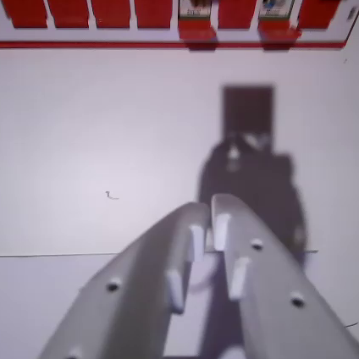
So is the plain white table at pixel (75, 146) further from the camera than 30 centimetres, would you say? Format: JSON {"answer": false}
Is it the point at (353, 319) or the red-and-white flap board at pixel (152, 11) that's farther from the camera? Format: JSON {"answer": "point at (353, 319)"}
What's the distance from my viewpoint to the point at (311, 66)? I need it in cm. Format: JSON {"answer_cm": 25.3}
The point at (118, 119) is how far from the red-and-white flap board at pixel (152, 11)? I need it in cm. Format: JSON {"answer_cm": 8.8}
If I'm looking through this camera, how far away is the point at (118, 119)? I need it in cm. Format: JSON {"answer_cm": 24.9}
Say whether the point at (39, 296) sits closer to the lens than the point at (260, 9) does. Format: JSON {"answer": false}
How far is the plain white table at pixel (75, 146) to the point at (353, 319)? I need it in cm. Format: JSON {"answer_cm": 29.3}
Range to the point at (344, 20)? I need it in cm. Format: JSON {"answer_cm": 22.9}
